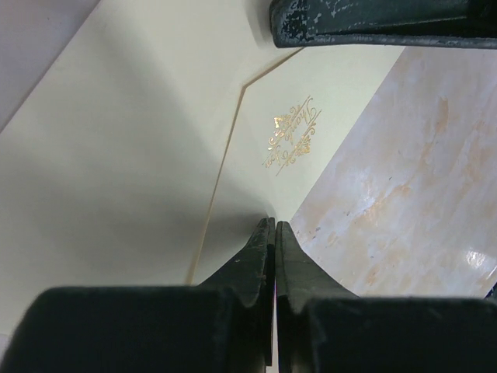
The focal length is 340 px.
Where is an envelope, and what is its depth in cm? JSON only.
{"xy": [83, 206], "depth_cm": 10.6}
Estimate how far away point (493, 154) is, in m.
0.273
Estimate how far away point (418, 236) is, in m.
0.242
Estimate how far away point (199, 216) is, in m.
0.130
